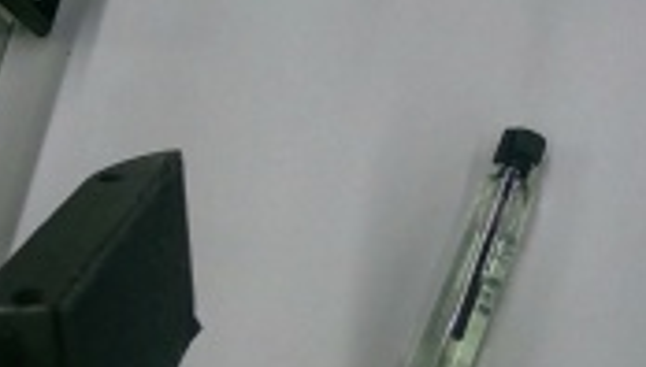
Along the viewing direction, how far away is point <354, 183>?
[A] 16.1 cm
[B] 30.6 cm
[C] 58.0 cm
A
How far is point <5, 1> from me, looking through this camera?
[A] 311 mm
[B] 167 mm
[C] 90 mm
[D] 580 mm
B
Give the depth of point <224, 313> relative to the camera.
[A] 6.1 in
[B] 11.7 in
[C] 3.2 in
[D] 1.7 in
A
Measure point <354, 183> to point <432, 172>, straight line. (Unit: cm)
1.6 cm
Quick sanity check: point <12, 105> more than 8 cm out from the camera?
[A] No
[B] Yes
B
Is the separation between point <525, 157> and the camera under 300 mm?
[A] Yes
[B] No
A
